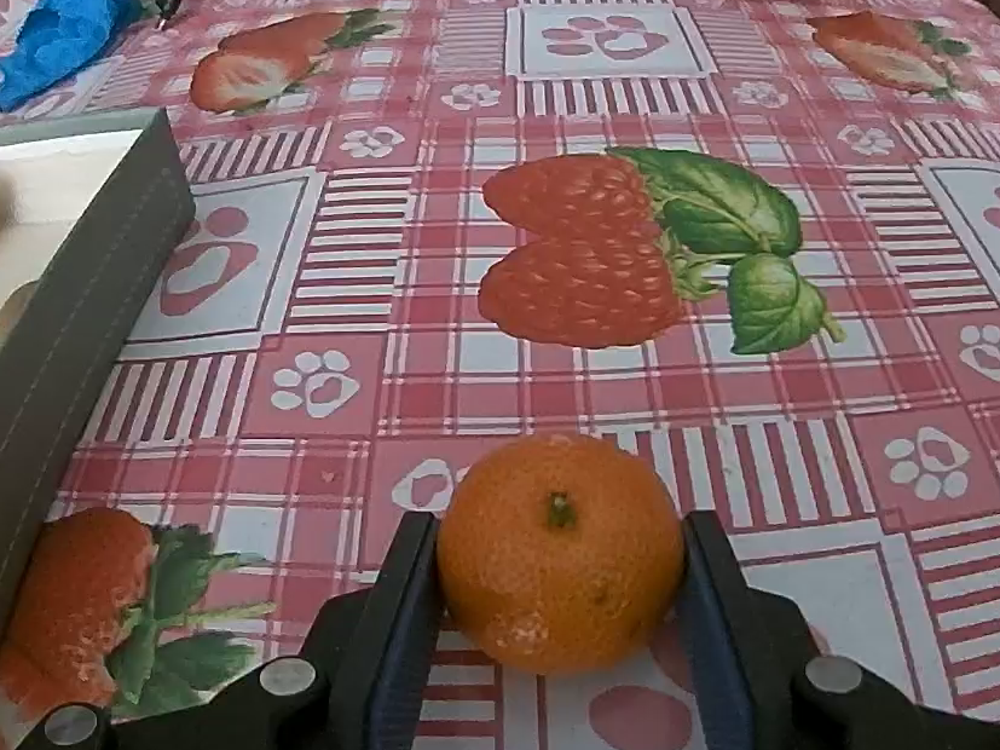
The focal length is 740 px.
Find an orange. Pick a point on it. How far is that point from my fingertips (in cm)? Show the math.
Where the fingertips would meet: pixel (554, 543), depth ≈ 13.1 cm
Orange: pixel (559, 553), depth ≈ 9.7 cm
Ahead = object depth - fingertip depth = 9.7 - 13.1 = -3.4 cm
Right of the fingertips ≈ 0.1 cm
Down from the fingertips ≈ -0.8 cm
Distance = √(ahead² + right² + down²) = √((-3.4)² + 0.1² + (-0.8)²) = 3.5 cm
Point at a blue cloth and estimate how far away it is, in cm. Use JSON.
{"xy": [81, 12], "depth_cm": 28.7}
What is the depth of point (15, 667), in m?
0.106
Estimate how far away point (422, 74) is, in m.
0.248
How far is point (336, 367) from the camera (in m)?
0.157
